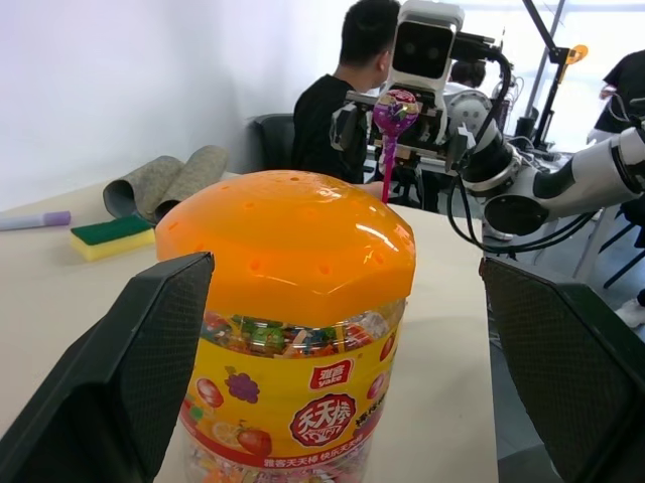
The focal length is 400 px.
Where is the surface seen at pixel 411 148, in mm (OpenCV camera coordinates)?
(71, -73, 310)

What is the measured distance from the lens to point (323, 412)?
17.8 centimetres

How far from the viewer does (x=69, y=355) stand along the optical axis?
2.41 inches

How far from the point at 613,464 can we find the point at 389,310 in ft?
0.385

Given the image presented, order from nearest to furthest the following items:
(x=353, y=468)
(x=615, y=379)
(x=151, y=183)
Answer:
1. (x=615, y=379)
2. (x=353, y=468)
3. (x=151, y=183)

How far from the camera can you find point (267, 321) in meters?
0.155

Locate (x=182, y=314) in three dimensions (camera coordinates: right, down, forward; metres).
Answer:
(-0.028, 0.015, 0.081)

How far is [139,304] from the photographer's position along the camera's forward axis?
0.225 ft

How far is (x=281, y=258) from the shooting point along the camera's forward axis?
0.153 meters

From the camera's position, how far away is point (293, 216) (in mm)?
169

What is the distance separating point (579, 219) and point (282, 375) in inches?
14.76

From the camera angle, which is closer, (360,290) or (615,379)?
(615,379)

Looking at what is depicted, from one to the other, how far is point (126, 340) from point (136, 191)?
68.0 cm

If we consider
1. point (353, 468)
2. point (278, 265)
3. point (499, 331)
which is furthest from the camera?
point (353, 468)

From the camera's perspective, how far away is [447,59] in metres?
0.274

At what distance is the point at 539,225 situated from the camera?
43.0 cm

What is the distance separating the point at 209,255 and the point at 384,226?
98 mm

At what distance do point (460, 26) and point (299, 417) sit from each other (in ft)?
0.856

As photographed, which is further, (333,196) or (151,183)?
(151,183)

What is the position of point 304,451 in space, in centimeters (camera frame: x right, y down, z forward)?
(-0.7, 9.8, 18.6)

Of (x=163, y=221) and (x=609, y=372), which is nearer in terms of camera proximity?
(x=609, y=372)

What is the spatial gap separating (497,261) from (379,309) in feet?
0.256

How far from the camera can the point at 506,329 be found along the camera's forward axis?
0.091m
